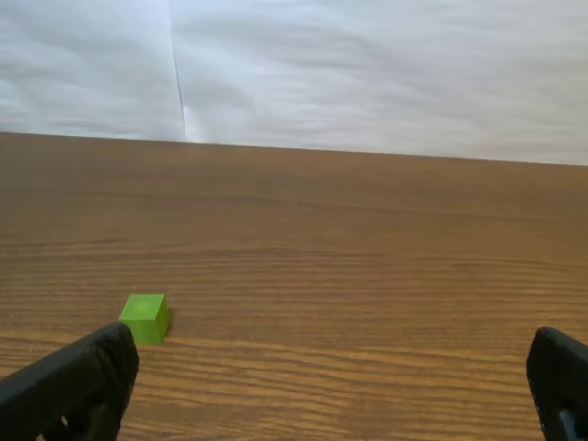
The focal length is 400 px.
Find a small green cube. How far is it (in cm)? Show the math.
Position in the image: (145, 312)
Edges: (143, 294), (143, 343)
Span in pixels = 343 - 294 = 49 px
Actual span ≈ 3.6 cm
Depth = focal length × actual span / span in pixels = 400 × 3.6 / 49 = 29.4 cm
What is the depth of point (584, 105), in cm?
59.2
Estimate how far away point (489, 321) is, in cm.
34.3
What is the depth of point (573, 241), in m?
0.453
